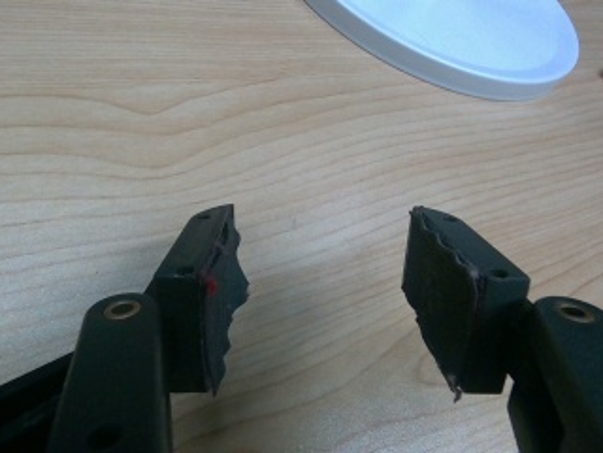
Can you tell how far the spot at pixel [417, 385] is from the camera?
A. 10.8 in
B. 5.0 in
B.
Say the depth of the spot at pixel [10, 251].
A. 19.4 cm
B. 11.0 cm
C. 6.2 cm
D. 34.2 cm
B.
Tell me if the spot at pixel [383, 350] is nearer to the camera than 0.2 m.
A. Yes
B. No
A.
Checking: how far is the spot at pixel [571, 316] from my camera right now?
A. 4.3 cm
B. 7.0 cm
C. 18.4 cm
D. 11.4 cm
B.
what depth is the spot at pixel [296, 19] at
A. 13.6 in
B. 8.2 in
B.
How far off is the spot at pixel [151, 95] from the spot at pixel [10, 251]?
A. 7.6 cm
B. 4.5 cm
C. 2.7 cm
A.
